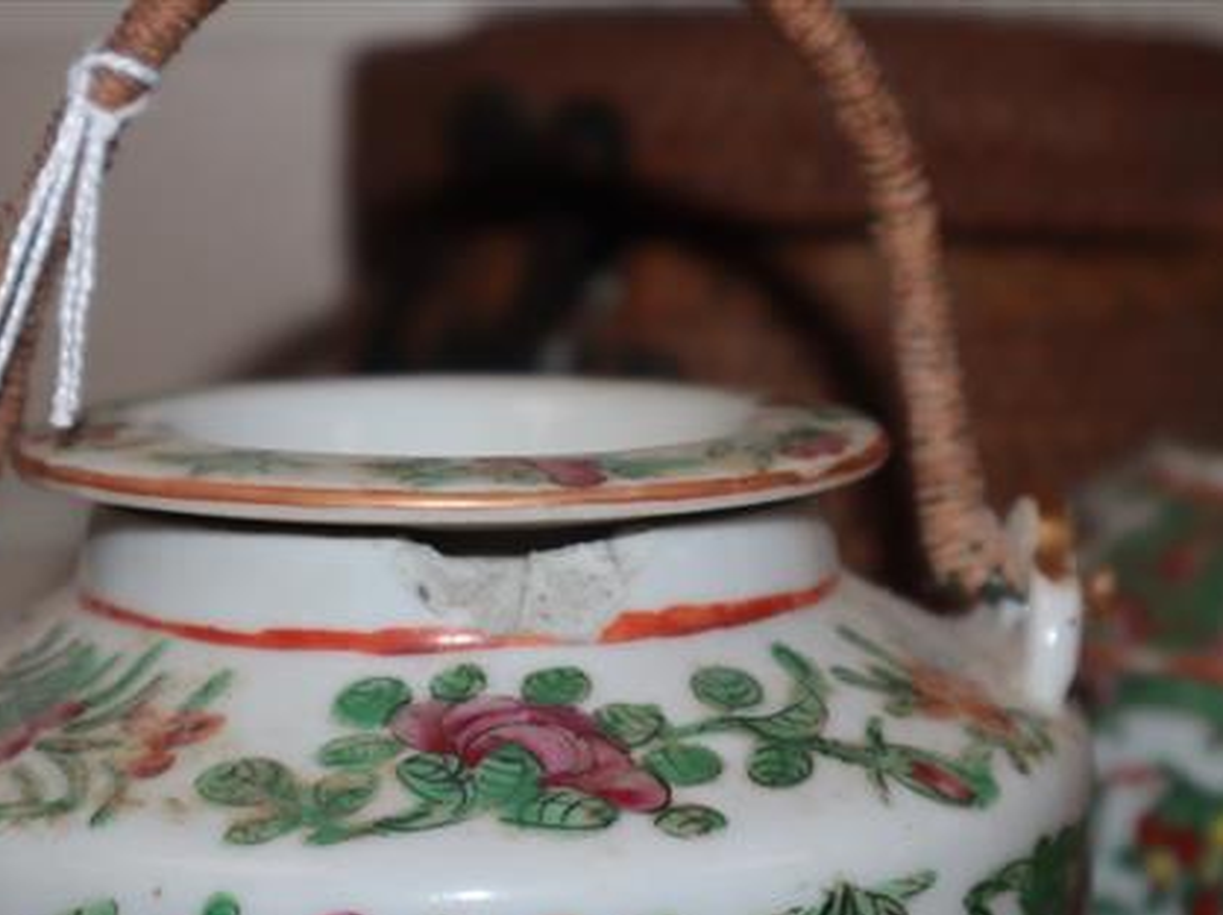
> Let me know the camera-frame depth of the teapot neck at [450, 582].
33 cm
